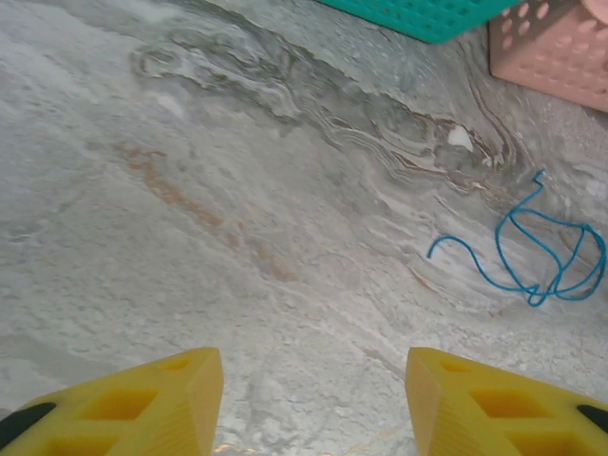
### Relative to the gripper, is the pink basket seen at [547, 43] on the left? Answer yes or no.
no

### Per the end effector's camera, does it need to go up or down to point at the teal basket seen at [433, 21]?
up

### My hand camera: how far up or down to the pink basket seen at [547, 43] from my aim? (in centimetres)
7.7 centimeters up

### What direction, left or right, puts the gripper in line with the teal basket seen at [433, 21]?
right

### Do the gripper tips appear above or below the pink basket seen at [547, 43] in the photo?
below

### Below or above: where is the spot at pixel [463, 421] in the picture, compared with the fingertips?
below

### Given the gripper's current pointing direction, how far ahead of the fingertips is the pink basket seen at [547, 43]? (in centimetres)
approximately 21.0 centimeters

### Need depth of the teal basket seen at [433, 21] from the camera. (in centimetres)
approximately 25.0 centimeters

